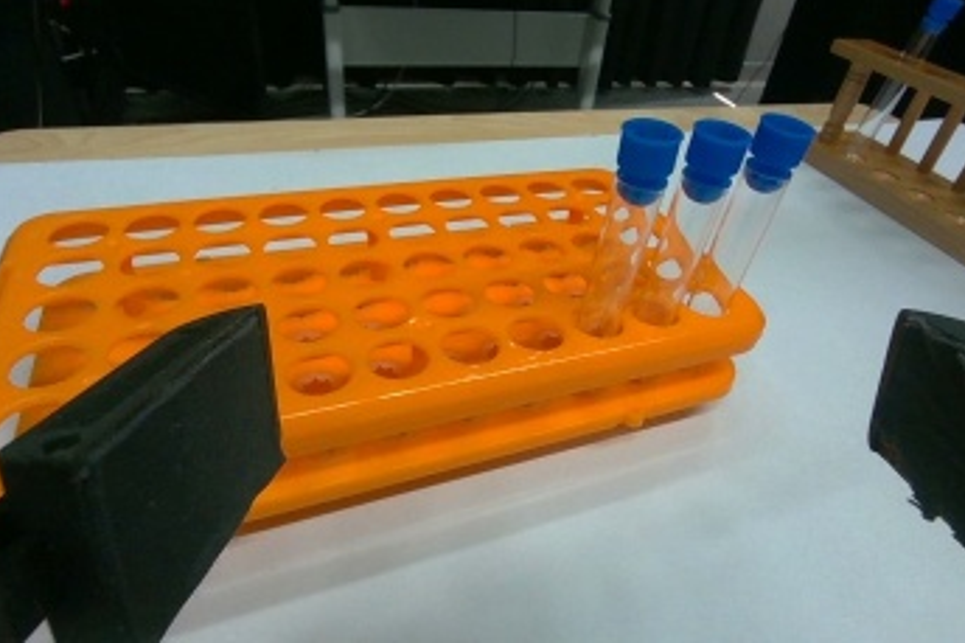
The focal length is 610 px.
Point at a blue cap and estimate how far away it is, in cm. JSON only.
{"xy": [719, 141], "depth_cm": 16.3}
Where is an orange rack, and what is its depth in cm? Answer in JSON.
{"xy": [413, 279], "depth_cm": 21.0}
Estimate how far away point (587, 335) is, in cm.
19.7
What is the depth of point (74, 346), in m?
0.17
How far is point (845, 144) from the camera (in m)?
0.46
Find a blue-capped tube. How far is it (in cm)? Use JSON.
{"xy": [649, 136], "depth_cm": 15.9}
